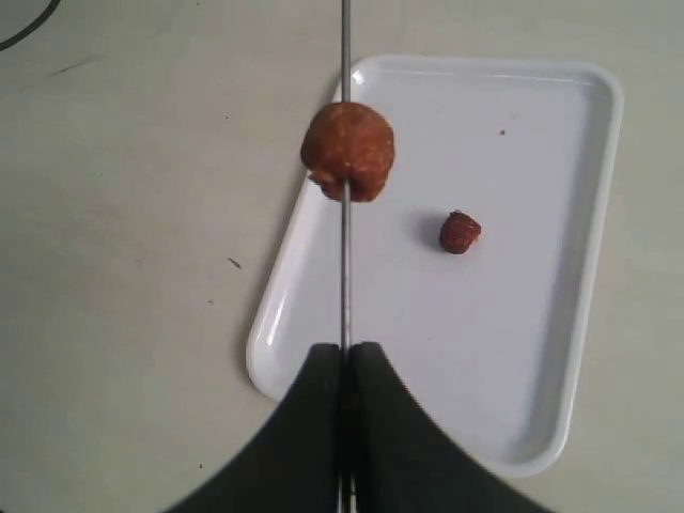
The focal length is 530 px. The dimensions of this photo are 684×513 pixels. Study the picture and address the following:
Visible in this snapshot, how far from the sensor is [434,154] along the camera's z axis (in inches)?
14.29

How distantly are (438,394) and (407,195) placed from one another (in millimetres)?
131

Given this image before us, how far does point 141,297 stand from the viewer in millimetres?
389

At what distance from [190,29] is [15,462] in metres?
0.377

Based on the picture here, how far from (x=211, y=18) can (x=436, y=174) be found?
274 millimetres

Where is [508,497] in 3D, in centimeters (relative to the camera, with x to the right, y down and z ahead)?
(2.0, 3.1, 6.3)

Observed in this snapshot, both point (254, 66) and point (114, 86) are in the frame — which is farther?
point (114, 86)

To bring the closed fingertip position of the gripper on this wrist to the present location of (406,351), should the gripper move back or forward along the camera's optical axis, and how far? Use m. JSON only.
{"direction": "forward", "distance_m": 0.196}

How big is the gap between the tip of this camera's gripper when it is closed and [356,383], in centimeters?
2.3

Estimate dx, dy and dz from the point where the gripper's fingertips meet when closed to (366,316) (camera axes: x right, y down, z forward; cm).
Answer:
(1.4, 1.8, 21.2)

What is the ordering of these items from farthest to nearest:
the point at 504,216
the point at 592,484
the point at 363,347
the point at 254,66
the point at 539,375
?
the point at 254,66 > the point at 504,216 > the point at 539,375 > the point at 592,484 > the point at 363,347

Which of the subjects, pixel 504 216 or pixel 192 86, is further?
pixel 192 86

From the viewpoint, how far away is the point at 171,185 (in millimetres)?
423

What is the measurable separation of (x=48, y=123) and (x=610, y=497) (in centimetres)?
52.2

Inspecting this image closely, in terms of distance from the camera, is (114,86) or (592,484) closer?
(592,484)

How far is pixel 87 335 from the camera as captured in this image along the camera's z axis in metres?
0.390

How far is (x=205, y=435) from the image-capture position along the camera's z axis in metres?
0.334

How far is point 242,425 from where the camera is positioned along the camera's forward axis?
32.9 centimetres

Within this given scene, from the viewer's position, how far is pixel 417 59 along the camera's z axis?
1.289 ft

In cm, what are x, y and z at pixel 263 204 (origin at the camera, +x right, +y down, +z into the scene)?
(-5.7, -2.3, 39.0)

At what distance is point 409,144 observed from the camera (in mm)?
372

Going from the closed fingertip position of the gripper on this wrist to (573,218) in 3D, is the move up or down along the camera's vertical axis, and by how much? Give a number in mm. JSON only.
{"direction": "up", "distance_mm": 44}

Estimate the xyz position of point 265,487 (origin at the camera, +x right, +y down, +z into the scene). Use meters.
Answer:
(-0.009, 0.031, 0.066)

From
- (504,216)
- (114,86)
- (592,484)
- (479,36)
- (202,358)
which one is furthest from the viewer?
(114,86)

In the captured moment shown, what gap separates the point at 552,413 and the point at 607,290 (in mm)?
76

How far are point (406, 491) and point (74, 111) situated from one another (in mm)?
517

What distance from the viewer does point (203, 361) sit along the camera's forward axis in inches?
13.94
